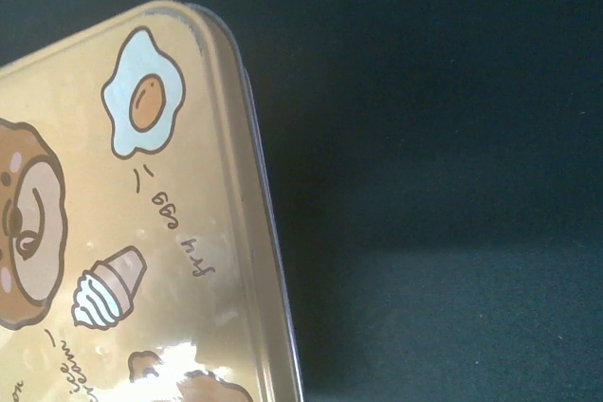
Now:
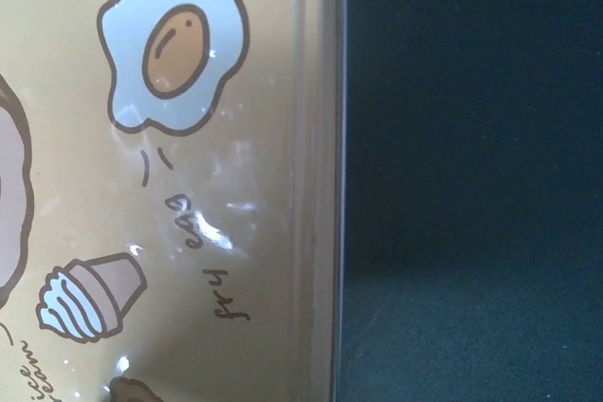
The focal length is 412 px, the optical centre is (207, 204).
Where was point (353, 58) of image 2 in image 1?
[263, 92]
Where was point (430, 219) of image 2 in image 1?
[346, 214]
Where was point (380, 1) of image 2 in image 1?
[275, 45]
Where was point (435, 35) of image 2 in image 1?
[321, 64]
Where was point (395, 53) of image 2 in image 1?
[294, 83]
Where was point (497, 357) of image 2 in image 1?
[423, 328]
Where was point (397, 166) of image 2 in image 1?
[311, 173]
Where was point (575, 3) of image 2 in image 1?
[420, 23]
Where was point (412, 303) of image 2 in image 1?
[345, 287]
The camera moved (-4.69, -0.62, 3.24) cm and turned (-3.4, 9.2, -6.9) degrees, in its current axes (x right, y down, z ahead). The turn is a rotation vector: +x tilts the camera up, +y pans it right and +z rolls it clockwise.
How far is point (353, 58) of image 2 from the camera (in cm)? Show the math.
In image 1: (263, 92)
Lens distortion: small
With the camera's turn undone = (263, 92) rotated by (3.4, -9.2, 6.9) degrees = (212, 70)
Disparity in x = 212 − 353 = -141 px
Pixels from centre = 212 − 207 = 5 px
Depth = (focal length × move right − pixels from centre × move ahead) ÷ disparity = (412 × (-4.69) − 5 × 3.24) ÷ (-141) = (-1932.28 − 16.2) ÷ (-141) = -1948.48 ÷ (-141) = 13.8 cm
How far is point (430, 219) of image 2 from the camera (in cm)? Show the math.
In image 1: (346, 214)
Lens distortion: small
With the camera's turn undone = (346, 214) rotated by (3.4, -9.2, 6.9) degrees = (275, 202)
Disparity in x = 275 − 430 = -155 px
Pixels from centre = 275 − 207 = 68 px
Depth = (focal length × move right − pixels from centre × move ahead) ÷ disparity = (412 × (-4.69) − 68 × 3.24) ÷ (-155) = (-1932.28 − 220.32) ÷ (-155) = -2152.6 ÷ (-155) = 13.9 cm
